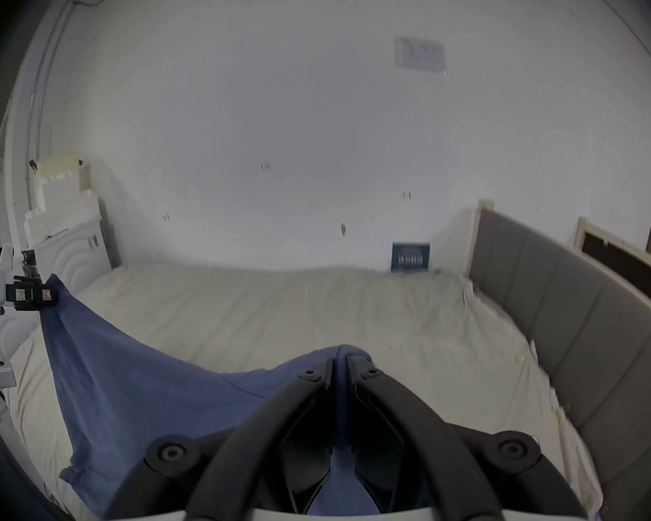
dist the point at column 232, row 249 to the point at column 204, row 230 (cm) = 18
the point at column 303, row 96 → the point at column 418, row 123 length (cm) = 48
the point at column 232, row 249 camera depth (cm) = 109
